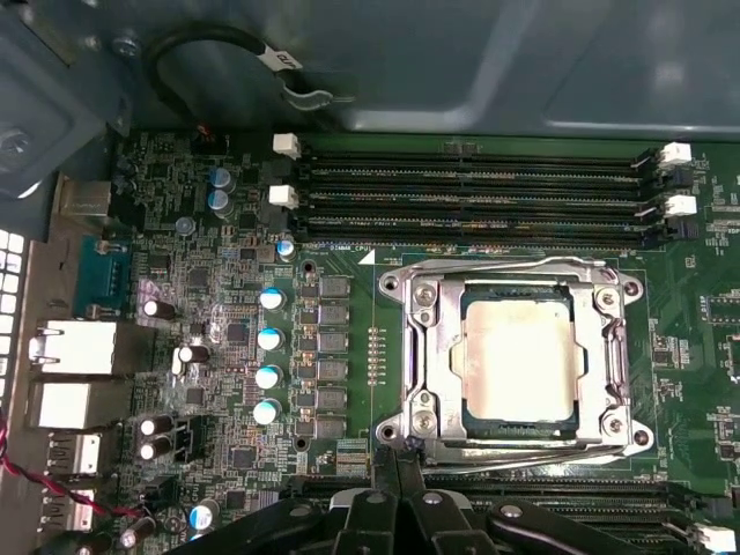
- What distance separates the surface at [583, 80] from the cpu seen at [517, 350]?
- Looks like 97mm.
- Who is nearer to the camera, the surface at [238, 526] or the surface at [509, 286]?
- It's the surface at [238, 526].
- In this photo, does the cpu seen at [517, 350] lie less than 80mm from the point the shot was taken from? Write 1 for yes and 0 for no.
- 0
